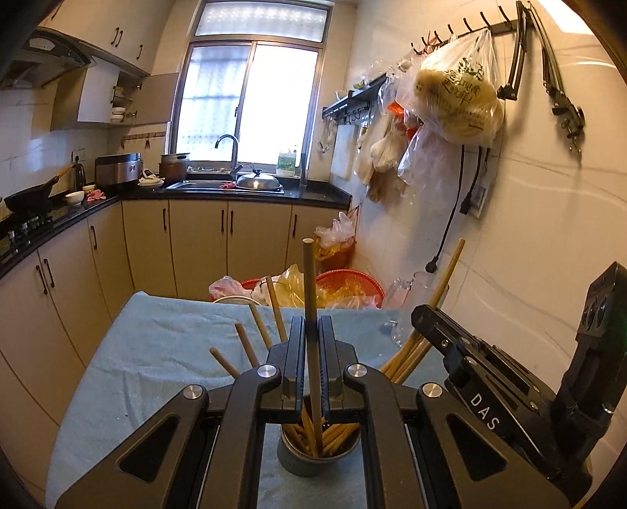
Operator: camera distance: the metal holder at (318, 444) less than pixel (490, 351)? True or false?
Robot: false
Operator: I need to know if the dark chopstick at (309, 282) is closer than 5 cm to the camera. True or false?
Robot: false
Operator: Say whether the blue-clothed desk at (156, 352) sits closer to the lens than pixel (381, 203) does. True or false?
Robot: true
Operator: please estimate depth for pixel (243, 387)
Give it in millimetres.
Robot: ~69 mm
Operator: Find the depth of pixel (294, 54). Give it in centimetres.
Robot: ~142.7 cm
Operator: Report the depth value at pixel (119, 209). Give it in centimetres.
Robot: ~109.3 cm
